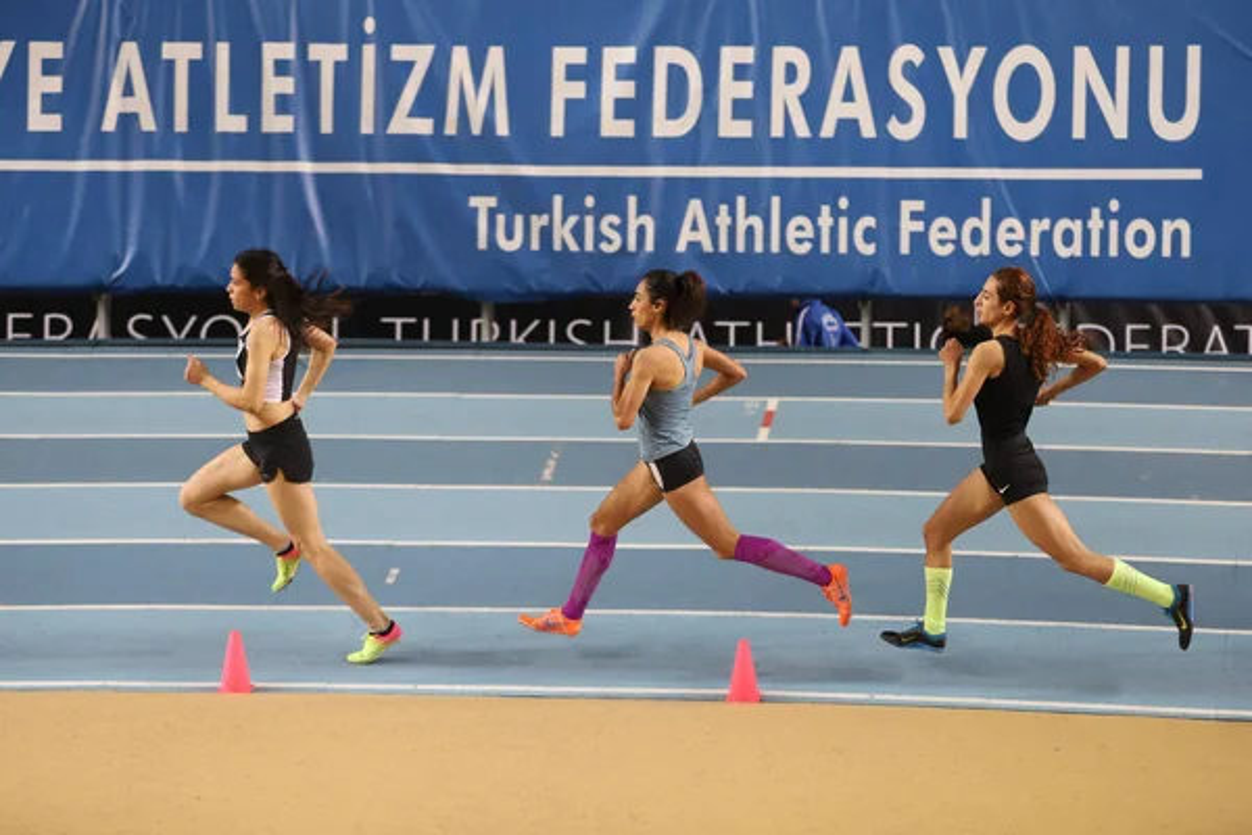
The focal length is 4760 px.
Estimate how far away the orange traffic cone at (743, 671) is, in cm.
1867.2
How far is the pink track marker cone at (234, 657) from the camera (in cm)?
1876.6
